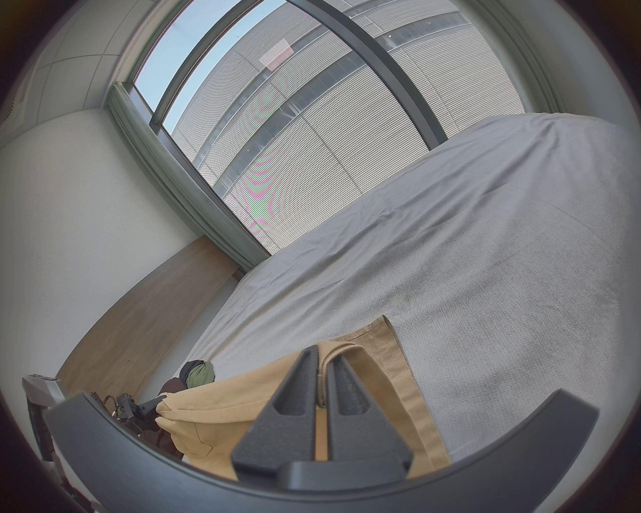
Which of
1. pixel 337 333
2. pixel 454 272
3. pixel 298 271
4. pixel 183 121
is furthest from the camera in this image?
pixel 183 121

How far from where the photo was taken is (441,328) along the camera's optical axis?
151mm

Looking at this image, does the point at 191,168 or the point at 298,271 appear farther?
the point at 191,168

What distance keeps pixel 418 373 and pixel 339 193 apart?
1.07m

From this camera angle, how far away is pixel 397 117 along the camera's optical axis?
2.566 ft

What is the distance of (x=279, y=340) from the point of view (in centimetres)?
33.5

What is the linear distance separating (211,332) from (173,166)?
1174 mm

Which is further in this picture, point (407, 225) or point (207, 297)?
point (207, 297)

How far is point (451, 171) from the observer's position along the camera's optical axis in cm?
39.2

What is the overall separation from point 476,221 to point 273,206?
1.15 meters

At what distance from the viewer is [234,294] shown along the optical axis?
3.395ft

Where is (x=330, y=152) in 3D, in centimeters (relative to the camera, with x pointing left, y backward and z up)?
(-6.1, -95.1, 62.9)

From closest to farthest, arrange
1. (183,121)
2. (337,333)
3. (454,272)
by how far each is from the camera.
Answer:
(454,272) < (337,333) < (183,121)

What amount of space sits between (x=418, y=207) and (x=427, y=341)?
32.9 centimetres

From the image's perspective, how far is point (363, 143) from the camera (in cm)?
89.7

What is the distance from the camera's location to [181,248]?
108.2cm

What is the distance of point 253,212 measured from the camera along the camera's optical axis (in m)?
1.21

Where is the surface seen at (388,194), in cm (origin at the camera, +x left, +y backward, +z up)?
(-25.4, -59.6, 23.0)

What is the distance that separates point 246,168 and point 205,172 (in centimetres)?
38.8

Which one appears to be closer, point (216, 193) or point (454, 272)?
point (454, 272)

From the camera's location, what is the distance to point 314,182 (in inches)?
41.48

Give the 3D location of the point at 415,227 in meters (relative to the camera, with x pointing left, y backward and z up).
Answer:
(-0.193, -0.320, 0.058)

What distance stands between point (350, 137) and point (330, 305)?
3.251ft
